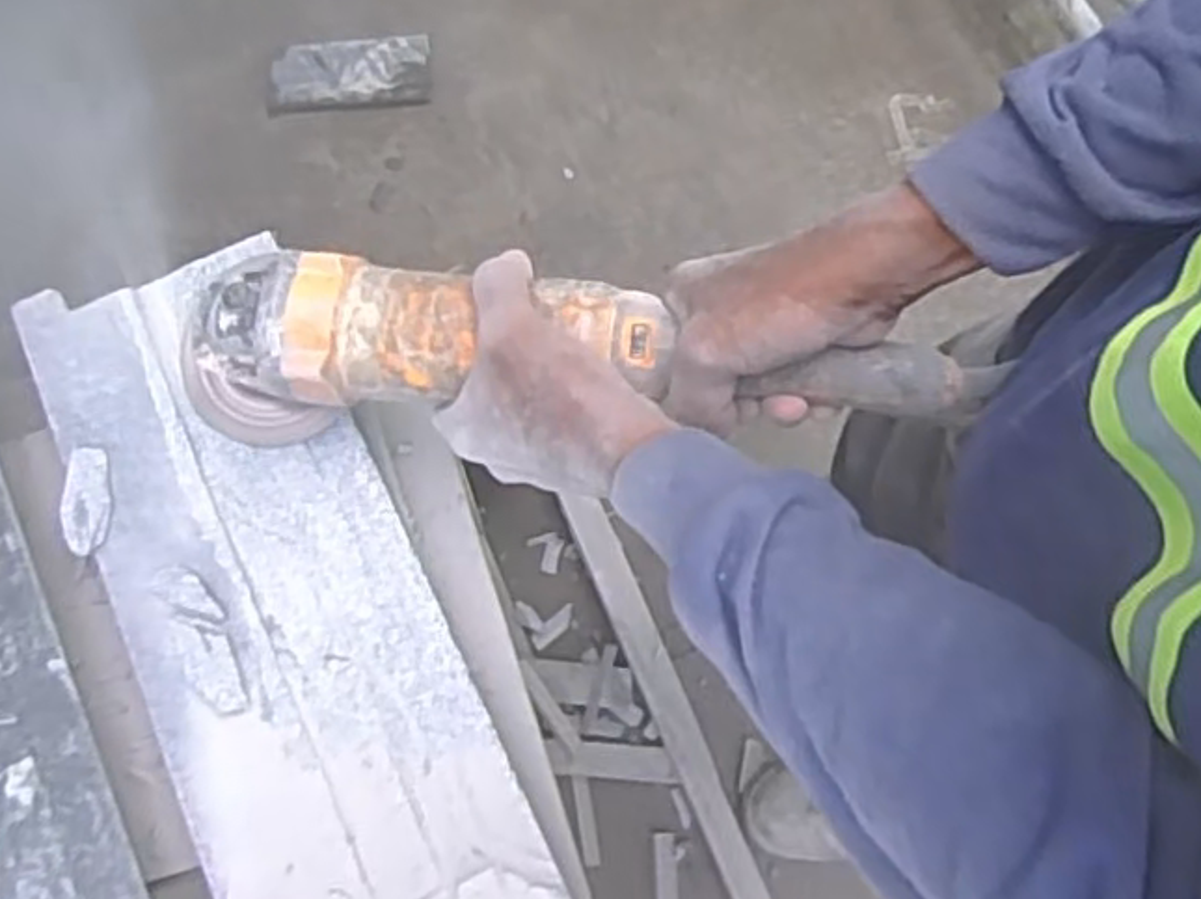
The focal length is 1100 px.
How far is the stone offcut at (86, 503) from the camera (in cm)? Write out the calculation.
Endpoints: (86, 447), (86, 559)
True span ≈ 6.0 cm
Span in the image = 559 − 447 = 112 px
Depth = focal length × true span ÷ span in the image = 1100 × 6.0 ÷ 112 = 58.9 cm
